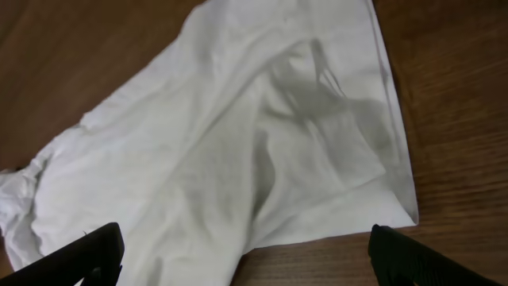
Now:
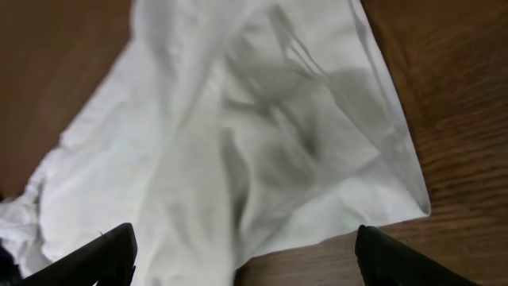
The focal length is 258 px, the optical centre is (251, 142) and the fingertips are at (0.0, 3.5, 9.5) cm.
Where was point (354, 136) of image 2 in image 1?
[368, 154]
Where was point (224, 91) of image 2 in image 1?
[264, 100]
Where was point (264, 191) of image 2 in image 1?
[287, 188]
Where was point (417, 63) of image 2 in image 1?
[417, 99]
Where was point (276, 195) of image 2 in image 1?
[296, 193]
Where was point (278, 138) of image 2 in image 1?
[309, 147]
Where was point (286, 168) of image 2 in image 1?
[310, 172]
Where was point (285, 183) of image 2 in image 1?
[307, 184]
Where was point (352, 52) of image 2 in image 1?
[374, 88]
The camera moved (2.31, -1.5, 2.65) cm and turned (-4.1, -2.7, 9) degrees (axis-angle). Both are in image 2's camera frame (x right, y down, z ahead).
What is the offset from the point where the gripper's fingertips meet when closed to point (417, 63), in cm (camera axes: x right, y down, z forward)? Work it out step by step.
Same point in image 1: (417, 99)
Lens distortion: small
Corrected for the turn = (417, 99) rotated by (4.1, 2.7, -9) degrees = (427, 50)
Parallax in y = 50 - 63 = -13 px
Pixels from centre = 50 - 142 = -92 px
Depth = (focal length × move down - pixels from centre × move ahead) / parallax = (258 × (-1.5) - (-92) × 2.65) / (-13) = (-387 - (-243.8)) / (-13) = -143.2 / (-13) = 11.0 cm
Right of the camera = (x - centre x) × depth / focal length = (417 - 251) × 11.0 / 258 = 7.1 cm
Down from the camera = (y - centre y) × depth / focal length = (63 - 142) × 11.0 / 258 = -3.4 cm
From the fingertips = (right, down, depth) - fingertips = (7.1, -3.4, 11.0) - (0.0, 3.5, 9.5) = (7.1, -6.9, 1.5) cm
Would closing now pinch that exact spot? no
